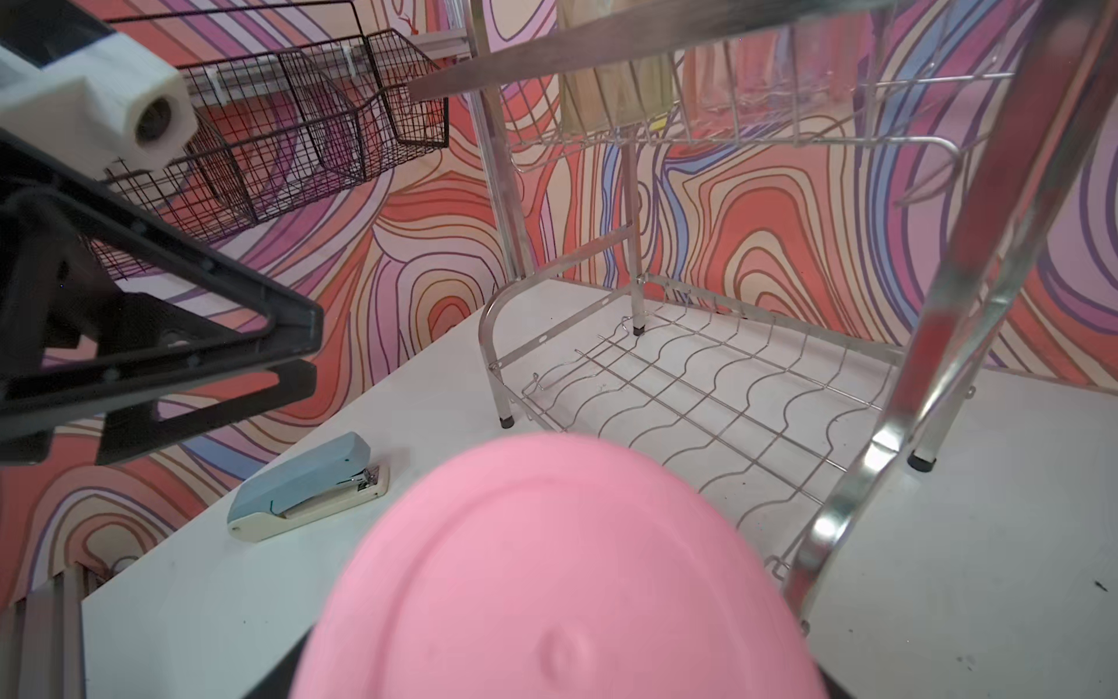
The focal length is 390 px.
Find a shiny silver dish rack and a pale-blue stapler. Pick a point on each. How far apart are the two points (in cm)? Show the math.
Shiny silver dish rack: pixel (778, 409), depth ≈ 40.7 cm
Pale-blue stapler: pixel (324, 482), depth ≈ 39.5 cm
Difference across the image ≈ 47.2 cm
Depth difference = 40.7 − 39.5 = 1.2 cm
Straight-line distance = √(difference across the image² + depth difference²) = √(47.2² + 1.2²) = 47.2 cm
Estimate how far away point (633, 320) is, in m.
0.550
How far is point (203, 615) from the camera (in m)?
0.357
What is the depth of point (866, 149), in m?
0.409
